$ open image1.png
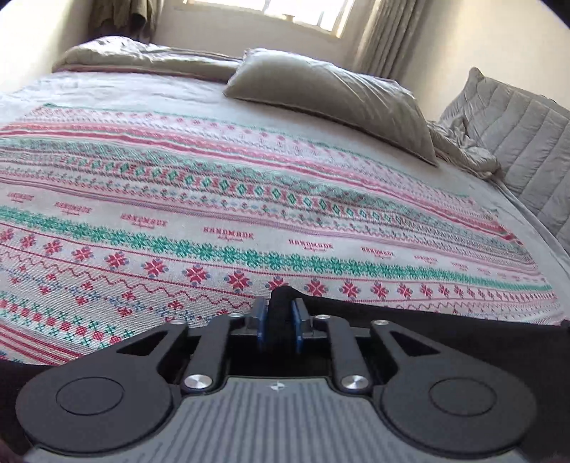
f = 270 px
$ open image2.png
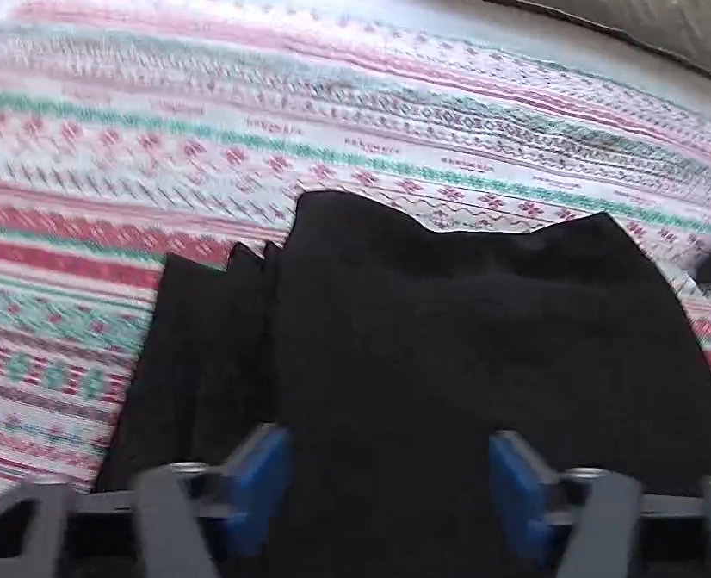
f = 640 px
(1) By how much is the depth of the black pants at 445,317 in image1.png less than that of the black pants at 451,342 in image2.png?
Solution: 11 cm.
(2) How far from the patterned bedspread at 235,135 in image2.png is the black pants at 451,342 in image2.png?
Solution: 22 cm.
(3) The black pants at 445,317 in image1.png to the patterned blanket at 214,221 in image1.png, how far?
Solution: 20 cm.
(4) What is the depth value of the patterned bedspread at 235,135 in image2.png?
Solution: 41 cm.
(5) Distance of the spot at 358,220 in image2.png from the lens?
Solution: 34 cm.
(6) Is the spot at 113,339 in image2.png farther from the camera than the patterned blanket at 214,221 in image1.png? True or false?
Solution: True.
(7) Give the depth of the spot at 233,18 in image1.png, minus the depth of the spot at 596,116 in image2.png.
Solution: 93 cm.
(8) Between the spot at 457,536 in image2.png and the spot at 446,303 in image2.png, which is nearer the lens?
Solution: The spot at 457,536 in image2.png.
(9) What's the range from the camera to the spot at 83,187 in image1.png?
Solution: 18 cm.
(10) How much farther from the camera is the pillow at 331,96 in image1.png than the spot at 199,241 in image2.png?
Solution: 27 cm.
